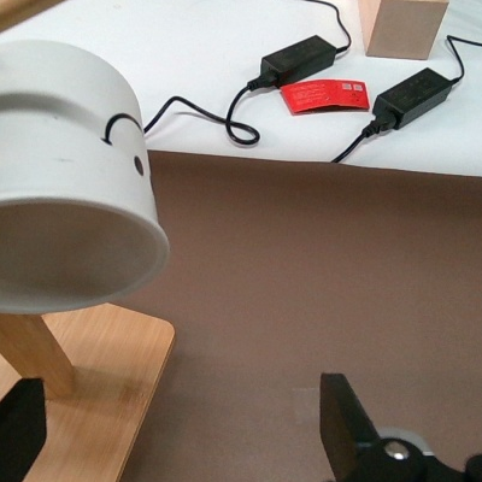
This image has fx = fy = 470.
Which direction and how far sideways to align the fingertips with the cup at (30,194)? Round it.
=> 0.05 meters to the left.
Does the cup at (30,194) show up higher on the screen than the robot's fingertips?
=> Yes.
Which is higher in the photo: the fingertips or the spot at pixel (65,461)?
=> The fingertips.
